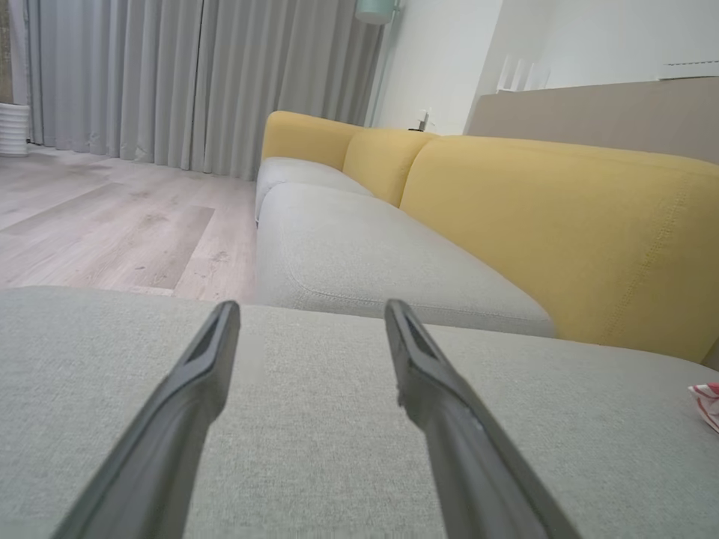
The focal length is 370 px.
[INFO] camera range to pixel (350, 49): 343.1 centimeters
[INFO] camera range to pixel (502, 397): 34.5 centimeters
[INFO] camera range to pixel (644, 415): 38.3 centimeters
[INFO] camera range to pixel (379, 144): 210.3 centimeters
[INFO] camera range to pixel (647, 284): 70.4 centimeters
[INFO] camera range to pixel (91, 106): 296.0 centimeters
